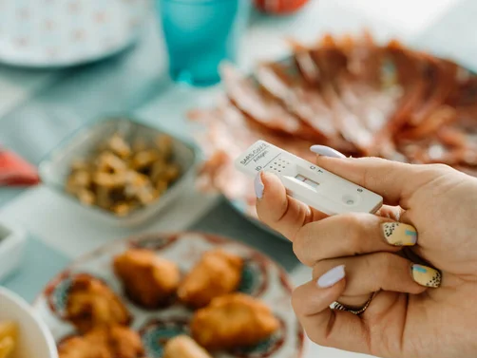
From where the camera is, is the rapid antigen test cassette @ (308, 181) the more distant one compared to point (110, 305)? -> No
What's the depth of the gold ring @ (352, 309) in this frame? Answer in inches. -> That's 19.6 in.
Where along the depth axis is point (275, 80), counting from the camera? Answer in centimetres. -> It's 72.5 cm away.
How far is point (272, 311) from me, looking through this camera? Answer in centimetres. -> 58.4 cm from the camera.
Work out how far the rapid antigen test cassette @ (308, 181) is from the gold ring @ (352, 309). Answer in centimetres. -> Around 7.7 cm.
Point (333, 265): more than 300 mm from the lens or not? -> Yes
